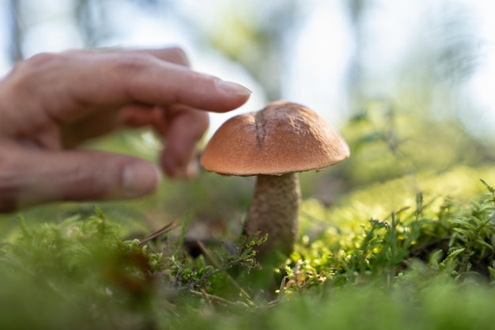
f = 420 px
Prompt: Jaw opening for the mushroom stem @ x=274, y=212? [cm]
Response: 2.2 centimetres.

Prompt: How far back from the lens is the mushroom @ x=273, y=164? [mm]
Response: 154 millimetres.

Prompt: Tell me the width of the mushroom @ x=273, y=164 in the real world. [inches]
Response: 2.4 inches.

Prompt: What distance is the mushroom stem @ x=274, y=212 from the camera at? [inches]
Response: 7.4 inches.

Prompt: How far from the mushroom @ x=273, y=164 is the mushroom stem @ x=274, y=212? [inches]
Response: 1.5 inches.

